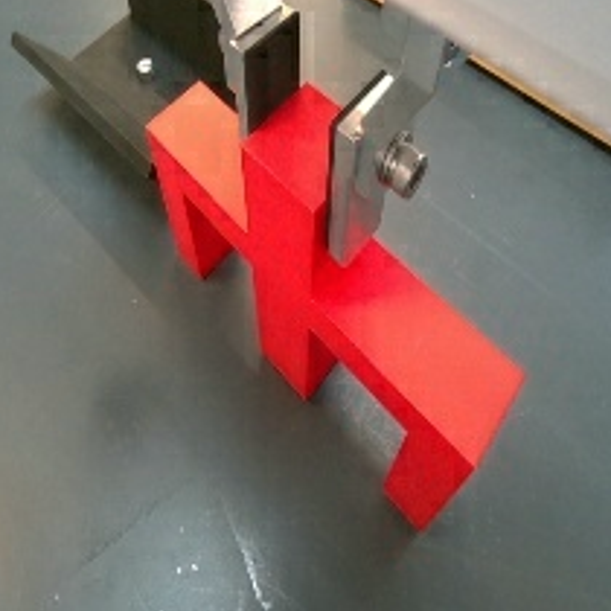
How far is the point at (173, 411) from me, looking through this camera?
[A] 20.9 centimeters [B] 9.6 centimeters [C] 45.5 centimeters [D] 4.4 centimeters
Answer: A
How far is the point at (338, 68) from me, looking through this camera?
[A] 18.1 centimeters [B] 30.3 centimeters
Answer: B
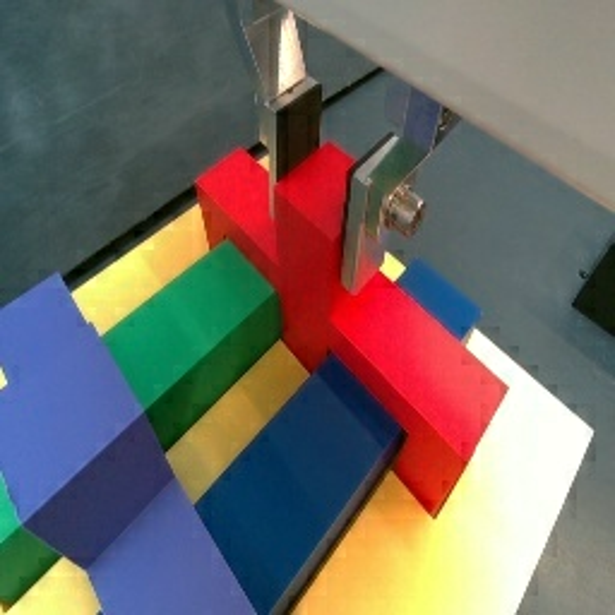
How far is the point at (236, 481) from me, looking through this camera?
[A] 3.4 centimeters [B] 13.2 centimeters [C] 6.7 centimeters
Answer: B
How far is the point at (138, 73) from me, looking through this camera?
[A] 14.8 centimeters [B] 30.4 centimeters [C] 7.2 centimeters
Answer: B
